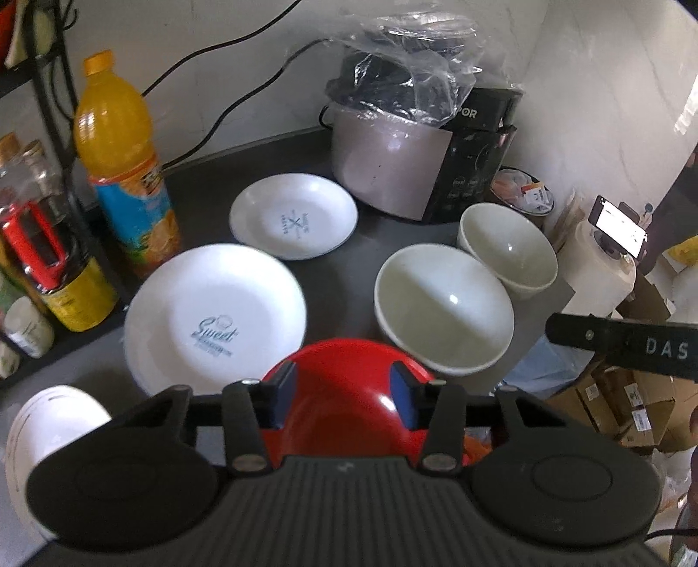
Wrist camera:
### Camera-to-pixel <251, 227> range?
Approximately 43 cm

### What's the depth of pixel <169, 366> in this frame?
Approximately 31 cm

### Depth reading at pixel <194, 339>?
Approximately 34 cm

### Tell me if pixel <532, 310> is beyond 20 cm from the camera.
Yes

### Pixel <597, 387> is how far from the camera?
Approximately 73 cm

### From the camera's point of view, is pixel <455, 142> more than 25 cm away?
Yes

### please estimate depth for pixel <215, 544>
Approximately 4 cm

